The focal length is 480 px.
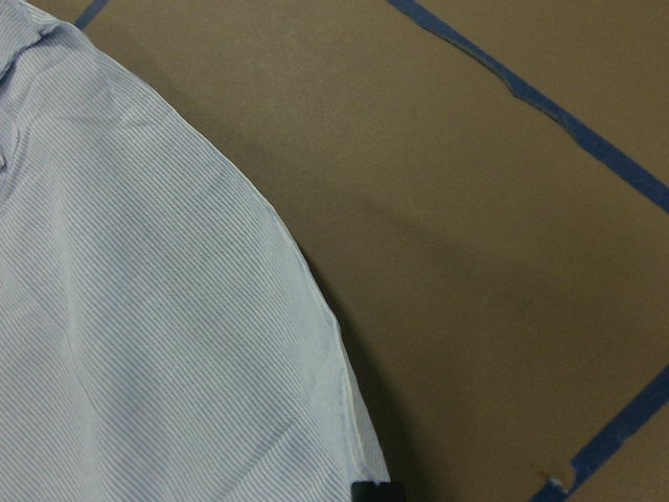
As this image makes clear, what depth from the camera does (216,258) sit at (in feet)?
0.885

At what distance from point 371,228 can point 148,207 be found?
0.433 feet

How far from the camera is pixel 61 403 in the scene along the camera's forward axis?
0.262 metres

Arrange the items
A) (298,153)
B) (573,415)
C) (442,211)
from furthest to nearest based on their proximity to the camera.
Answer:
(298,153), (442,211), (573,415)

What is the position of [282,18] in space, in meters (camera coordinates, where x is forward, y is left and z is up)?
(0.295, 0.032, 0.141)

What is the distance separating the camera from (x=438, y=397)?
23.5 cm

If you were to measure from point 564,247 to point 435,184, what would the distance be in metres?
0.070

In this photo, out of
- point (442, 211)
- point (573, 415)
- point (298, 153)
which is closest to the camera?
point (573, 415)

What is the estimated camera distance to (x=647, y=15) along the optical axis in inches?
9.60

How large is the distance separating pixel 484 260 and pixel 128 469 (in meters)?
0.207

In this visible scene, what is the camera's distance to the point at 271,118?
11.20 inches

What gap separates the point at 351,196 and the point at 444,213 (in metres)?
0.051

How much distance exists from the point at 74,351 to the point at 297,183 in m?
0.153

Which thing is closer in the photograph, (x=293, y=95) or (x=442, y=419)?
(x=442, y=419)

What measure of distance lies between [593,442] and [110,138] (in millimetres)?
313

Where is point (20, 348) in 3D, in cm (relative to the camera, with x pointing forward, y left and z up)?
(27.8, 18.2, -5.7)

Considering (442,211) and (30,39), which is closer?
(442,211)

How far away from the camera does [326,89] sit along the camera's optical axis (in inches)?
11.00

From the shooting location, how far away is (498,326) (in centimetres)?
23.5

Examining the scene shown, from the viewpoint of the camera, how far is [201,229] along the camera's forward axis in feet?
0.903

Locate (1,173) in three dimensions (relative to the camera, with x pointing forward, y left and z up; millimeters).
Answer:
(315, 218, 50)

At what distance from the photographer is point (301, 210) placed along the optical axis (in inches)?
10.62

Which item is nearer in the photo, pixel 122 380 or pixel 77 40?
pixel 122 380
